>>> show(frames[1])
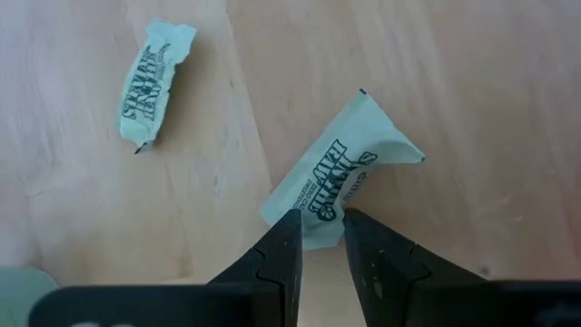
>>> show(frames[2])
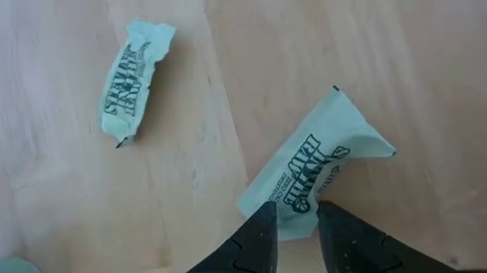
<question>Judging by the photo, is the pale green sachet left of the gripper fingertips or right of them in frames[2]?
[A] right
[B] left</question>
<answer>[B]</answer>
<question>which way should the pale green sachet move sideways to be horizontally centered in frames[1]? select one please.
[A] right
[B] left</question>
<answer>[A]</answer>
